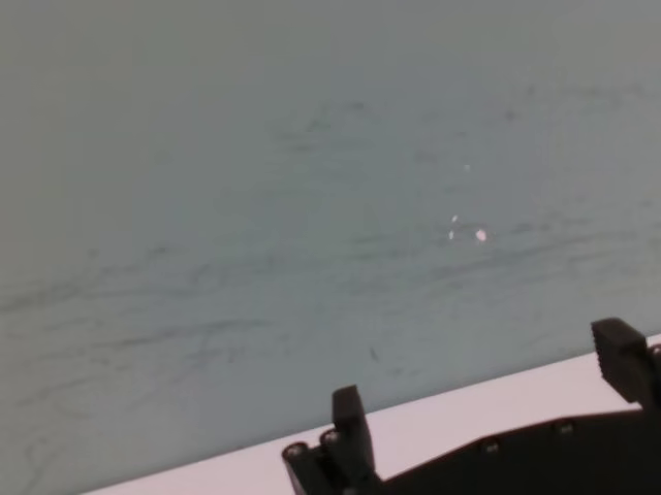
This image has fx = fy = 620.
nearer to lens (point column 121, row 21 / point column 278, row 360) = Point column 121, row 21
point column 502, row 245 vs point column 145, row 221 nearer camera = Point column 145, row 221
range to point column 260, row 64 = 0.443 meters
point column 81, row 481 observed depth = 0.453 meters
point column 218, row 449 camera depth = 0.477 meters
point column 145, row 221–point column 121, row 21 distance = 0.133 meters
